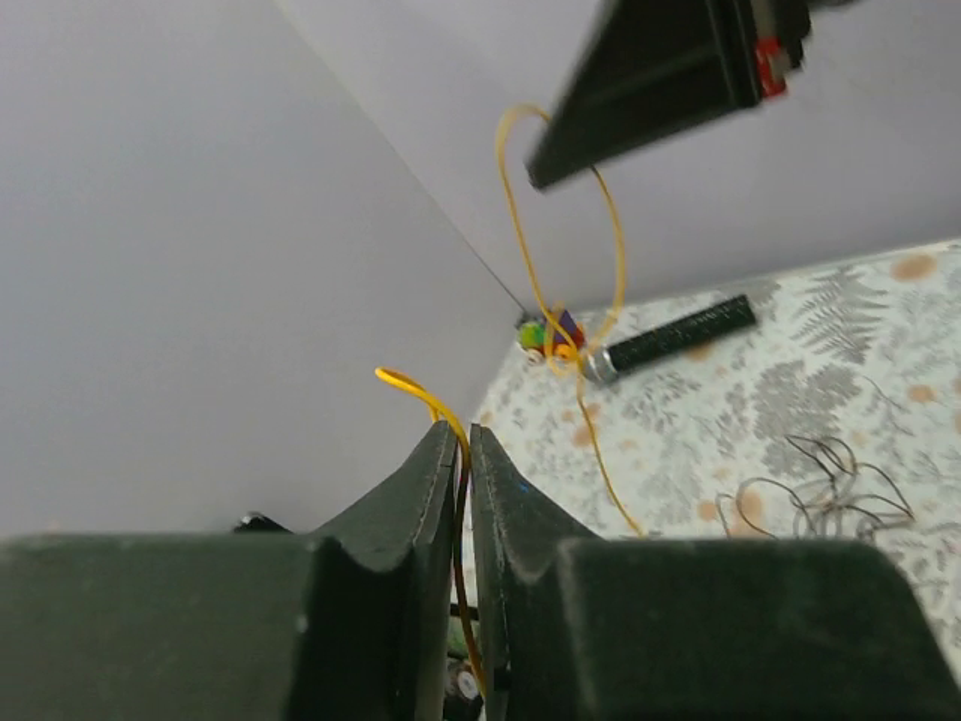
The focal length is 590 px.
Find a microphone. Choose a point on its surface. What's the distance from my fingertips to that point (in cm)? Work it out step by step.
Where the fingertips would meet: at (463, 437), depth ~ 14.9 cm
Microphone: at (608, 364), depth ~ 79.2 cm
Forward = object depth - fingertip depth = 79.2 - 14.9 = 64.3 cm
Right of the fingertips ~ 19.0 cm
Down from the fingertips ~ -2.0 cm
Straight-line distance = sqrt(forward**2 + right**2 + down**2) = sqrt(64.3**2 + 19.0**2 + (-2.0)**2) = 67.1 cm
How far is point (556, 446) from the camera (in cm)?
80.0
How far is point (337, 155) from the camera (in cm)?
85.6
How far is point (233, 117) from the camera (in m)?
0.76
